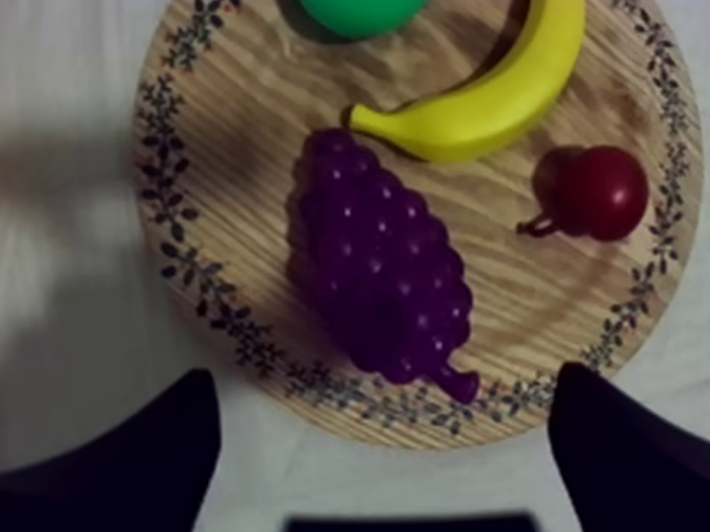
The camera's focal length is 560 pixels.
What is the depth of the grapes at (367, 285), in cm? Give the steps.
Physical span ≈ 6.8 cm
Edges: (321, 319), (446, 228)
Span in pixels = √((446 - 321)² + (319 - 228)²) = 155 px
Depth = focal length × physical span / span in pixels = 560 × 6.8 / 155 = 24.6 cm
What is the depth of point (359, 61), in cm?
27.4
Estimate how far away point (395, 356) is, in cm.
24.4
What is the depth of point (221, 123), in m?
0.26
